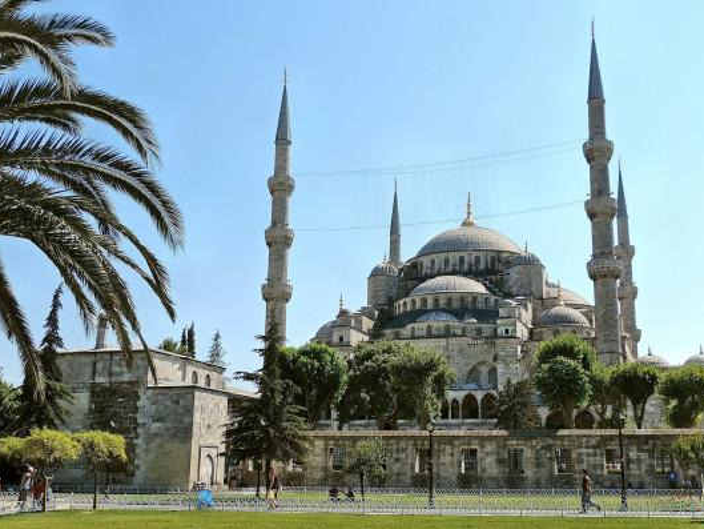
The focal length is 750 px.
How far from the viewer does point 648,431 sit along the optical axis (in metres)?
23.5

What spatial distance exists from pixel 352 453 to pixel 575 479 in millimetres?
7526

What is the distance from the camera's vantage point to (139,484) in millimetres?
25044

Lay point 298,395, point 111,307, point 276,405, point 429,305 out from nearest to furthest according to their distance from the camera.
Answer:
point 111,307
point 276,405
point 298,395
point 429,305

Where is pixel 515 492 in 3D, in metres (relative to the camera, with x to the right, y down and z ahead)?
(5.06, 7.04, 22.87)

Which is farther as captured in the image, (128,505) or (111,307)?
(128,505)

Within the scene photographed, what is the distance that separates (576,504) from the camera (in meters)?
18.6

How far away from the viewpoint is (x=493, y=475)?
81.1ft

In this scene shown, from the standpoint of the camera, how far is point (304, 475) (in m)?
26.2

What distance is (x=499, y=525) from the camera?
12.8 meters

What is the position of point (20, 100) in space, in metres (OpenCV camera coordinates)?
(-3.60, -1.78, 8.23)

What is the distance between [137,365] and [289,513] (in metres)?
11.9

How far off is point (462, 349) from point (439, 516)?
31.3 meters

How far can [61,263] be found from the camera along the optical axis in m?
9.29

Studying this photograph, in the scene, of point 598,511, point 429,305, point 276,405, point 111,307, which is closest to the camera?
point 111,307

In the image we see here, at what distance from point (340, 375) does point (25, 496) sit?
62.4 ft

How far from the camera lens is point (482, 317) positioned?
49.6m

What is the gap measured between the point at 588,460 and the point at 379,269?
3555 cm

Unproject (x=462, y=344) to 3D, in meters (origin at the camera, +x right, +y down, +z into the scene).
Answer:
(6.92, 5.00, 46.41)

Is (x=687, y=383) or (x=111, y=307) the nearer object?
(x=111, y=307)

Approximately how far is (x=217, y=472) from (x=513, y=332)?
23.5 m

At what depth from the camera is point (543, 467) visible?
79.6 ft

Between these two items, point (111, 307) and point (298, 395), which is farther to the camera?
point (298, 395)
